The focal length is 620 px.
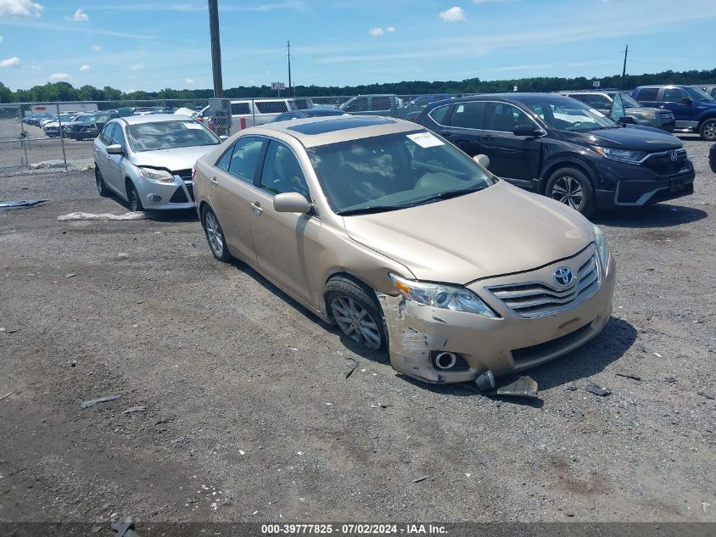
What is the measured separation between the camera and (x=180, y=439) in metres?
3.77

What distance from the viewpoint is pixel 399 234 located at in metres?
4.41

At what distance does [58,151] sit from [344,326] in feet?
64.5

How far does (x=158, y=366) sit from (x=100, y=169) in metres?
8.69

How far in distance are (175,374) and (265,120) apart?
19876mm

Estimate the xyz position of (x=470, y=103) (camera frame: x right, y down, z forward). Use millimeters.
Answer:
(1880, -2767, 10319)

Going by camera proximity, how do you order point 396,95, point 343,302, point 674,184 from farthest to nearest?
point 396,95 → point 674,184 → point 343,302

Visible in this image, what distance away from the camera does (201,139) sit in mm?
11111

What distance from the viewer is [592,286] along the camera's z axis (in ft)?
14.3

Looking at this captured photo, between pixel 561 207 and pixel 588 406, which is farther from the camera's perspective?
pixel 561 207

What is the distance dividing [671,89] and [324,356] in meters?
22.3

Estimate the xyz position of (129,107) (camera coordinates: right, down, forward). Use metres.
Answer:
(-8.15, -5.74, 21.99)

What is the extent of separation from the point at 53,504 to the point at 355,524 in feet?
5.28

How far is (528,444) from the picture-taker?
353cm

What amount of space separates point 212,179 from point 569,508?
16.7ft

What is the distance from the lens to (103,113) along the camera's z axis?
91.4 feet

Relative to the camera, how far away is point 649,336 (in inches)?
192

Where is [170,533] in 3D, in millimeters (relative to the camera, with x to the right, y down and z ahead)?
(-905, 1280, 2985)

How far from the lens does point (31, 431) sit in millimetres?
3937

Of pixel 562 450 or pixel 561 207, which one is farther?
pixel 561 207

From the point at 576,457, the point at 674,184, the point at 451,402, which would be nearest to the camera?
the point at 576,457

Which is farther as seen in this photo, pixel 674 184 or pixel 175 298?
pixel 674 184

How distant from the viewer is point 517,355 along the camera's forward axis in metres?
4.06
